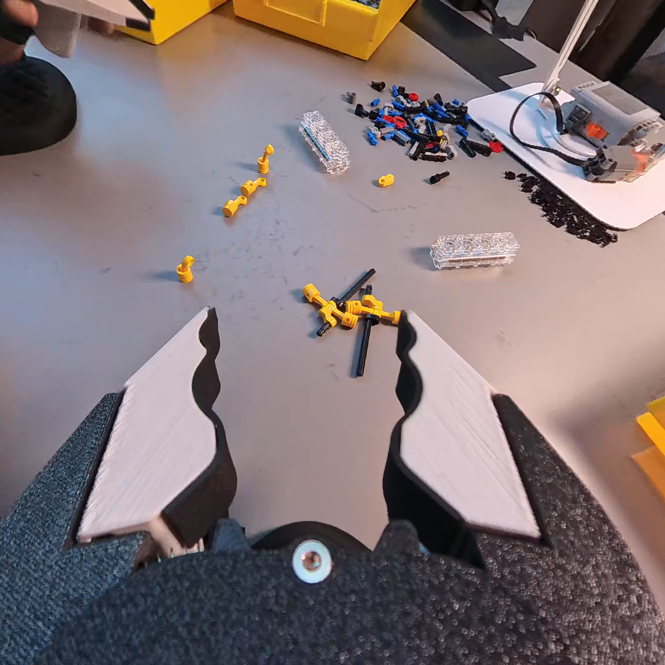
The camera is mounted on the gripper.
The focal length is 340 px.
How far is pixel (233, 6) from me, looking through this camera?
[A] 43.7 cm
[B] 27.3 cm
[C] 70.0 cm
[A] 43.7 cm
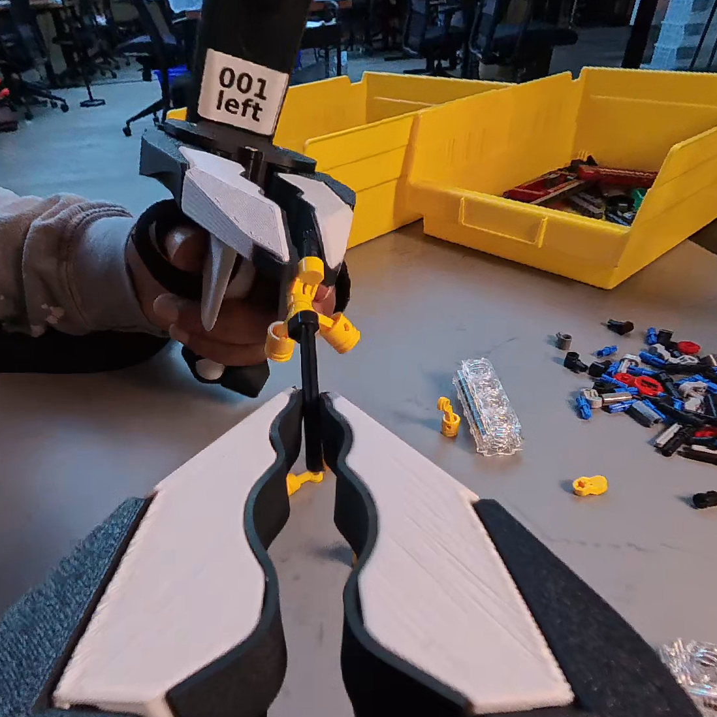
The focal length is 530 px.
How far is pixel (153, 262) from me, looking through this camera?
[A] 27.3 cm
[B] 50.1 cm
[A] 27.3 cm
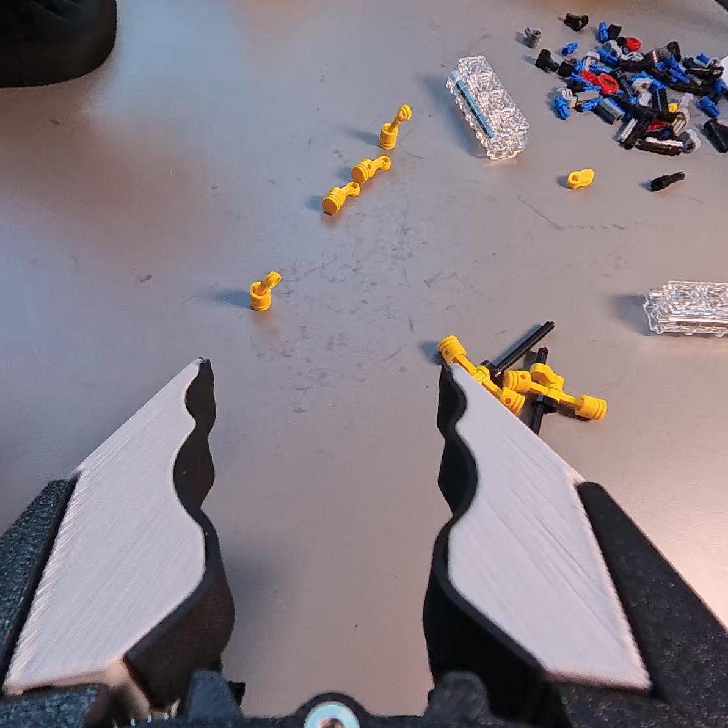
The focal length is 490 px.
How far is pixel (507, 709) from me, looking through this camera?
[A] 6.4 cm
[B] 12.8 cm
[A] 6.4 cm
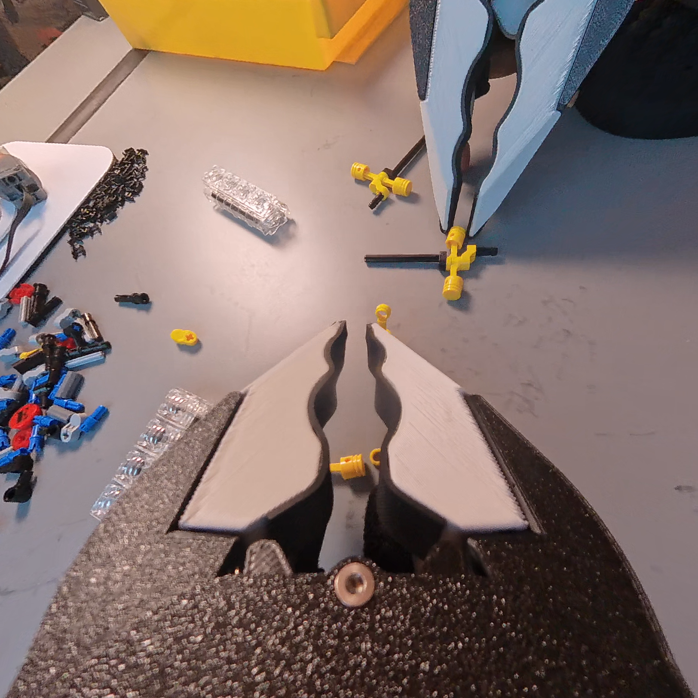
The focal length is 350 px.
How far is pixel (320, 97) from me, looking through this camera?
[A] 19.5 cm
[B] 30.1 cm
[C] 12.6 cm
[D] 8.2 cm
[B] 30.1 cm
